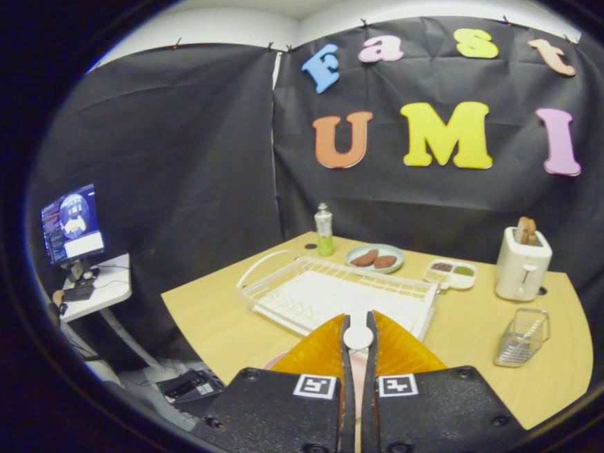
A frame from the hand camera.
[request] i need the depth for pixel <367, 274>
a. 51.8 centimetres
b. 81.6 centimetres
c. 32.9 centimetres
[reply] a. 51.8 centimetres
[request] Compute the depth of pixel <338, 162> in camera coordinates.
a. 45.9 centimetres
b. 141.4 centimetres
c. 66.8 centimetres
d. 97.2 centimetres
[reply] d. 97.2 centimetres
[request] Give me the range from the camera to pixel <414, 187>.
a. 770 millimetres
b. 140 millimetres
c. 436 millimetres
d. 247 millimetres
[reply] a. 770 millimetres
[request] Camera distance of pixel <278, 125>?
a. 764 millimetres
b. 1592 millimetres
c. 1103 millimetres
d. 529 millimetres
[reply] c. 1103 millimetres
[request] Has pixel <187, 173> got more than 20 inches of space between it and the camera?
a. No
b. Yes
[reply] b. Yes
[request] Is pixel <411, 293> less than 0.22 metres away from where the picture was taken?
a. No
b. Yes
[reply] a. No
